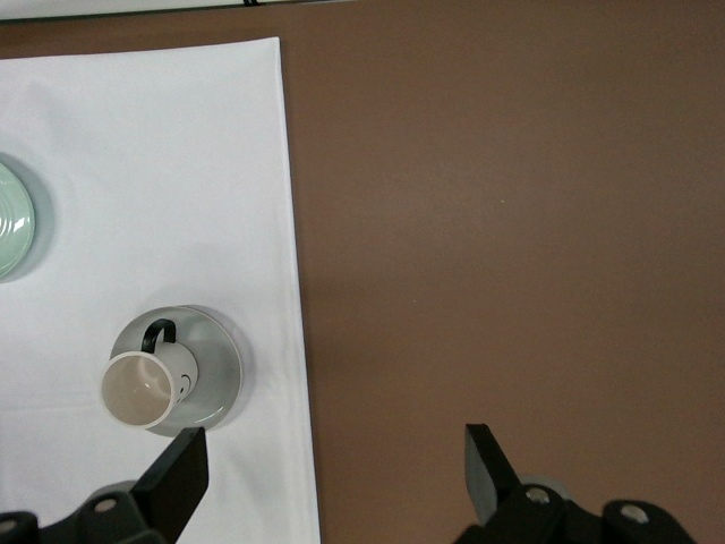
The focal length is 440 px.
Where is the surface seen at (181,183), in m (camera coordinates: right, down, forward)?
(-0.252, -0.125, 0.600)

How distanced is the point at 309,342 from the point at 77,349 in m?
0.34

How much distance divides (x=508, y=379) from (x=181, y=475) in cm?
55.4

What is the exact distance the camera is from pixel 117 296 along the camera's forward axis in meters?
0.61

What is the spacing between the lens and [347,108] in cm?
58.9

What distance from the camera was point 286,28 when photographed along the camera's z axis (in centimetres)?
58.3

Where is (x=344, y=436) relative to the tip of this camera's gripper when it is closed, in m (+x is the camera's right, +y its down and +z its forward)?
(-0.018, 0.173, 0.460)

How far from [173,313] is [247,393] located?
6.01 inches

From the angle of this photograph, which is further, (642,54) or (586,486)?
(586,486)

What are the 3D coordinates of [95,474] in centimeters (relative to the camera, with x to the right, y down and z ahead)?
(-39.5, 29.4, 63.6)

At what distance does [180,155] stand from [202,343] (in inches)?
10.27

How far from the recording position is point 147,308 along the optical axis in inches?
24.24

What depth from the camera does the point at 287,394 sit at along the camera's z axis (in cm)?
61.9

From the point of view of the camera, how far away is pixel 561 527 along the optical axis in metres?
0.10

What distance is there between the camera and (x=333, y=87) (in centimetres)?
58.7

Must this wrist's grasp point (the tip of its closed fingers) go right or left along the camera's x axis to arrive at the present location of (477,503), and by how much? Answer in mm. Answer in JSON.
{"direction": "right", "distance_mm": 45}

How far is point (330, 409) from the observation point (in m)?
0.62

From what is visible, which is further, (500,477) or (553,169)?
(553,169)

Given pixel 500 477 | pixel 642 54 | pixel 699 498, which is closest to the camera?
pixel 500 477

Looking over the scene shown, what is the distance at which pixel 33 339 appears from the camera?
24.54 inches

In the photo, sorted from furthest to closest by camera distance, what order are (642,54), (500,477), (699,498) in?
(699,498)
(642,54)
(500,477)

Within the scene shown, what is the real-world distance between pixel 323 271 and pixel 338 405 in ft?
0.63

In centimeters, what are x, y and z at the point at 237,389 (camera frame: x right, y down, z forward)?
(-17.9, 16.2, 61.3)

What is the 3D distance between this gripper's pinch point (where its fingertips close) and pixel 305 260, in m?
0.46

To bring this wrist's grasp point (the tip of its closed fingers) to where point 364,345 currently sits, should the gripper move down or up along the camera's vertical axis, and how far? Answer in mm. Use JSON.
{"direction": "down", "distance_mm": 40}

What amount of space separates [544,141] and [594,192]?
97 mm
